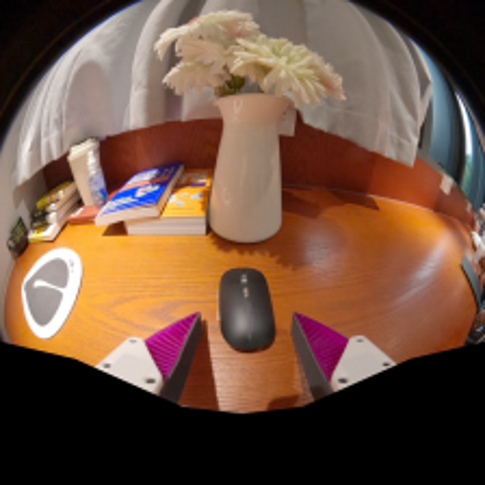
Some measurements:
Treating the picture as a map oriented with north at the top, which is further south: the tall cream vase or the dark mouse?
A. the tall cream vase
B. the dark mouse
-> B
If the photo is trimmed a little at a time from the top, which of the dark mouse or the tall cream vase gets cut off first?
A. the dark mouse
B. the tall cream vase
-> B
